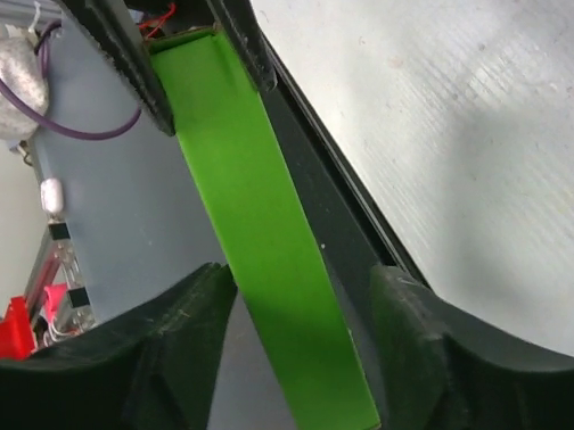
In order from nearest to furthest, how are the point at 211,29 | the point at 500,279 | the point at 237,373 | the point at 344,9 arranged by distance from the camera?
the point at 211,29 < the point at 500,279 < the point at 344,9 < the point at 237,373

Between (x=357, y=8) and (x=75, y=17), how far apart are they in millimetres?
228

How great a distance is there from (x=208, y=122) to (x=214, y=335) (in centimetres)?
5.8

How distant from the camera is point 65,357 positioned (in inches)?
3.11

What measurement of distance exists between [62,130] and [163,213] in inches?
5.92

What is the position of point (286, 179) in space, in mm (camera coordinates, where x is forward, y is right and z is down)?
(123, 0, -10)

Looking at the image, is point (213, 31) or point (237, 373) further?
point (237, 373)

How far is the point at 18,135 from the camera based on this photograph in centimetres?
77.1

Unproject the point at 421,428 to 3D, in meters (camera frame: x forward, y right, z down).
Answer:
(0.089, 0.027, 0.042)

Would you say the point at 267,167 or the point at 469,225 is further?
the point at 469,225

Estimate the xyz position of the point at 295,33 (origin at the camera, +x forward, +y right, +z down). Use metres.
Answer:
(0.324, 0.006, -0.133)

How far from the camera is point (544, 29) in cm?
20.3

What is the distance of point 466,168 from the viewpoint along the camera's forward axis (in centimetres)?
23.8

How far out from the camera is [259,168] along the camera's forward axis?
121mm

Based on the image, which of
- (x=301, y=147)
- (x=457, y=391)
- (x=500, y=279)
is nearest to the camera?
(x=457, y=391)

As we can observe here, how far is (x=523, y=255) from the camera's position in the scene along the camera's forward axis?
220 mm

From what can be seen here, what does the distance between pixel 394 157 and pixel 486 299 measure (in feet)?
0.317

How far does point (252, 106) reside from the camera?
0.387 feet

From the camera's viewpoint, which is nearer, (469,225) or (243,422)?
(469,225)

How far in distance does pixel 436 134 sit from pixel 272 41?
161 millimetres

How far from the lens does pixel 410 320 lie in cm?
9.6

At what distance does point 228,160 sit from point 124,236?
0.498 metres

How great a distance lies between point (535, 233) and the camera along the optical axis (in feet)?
0.705
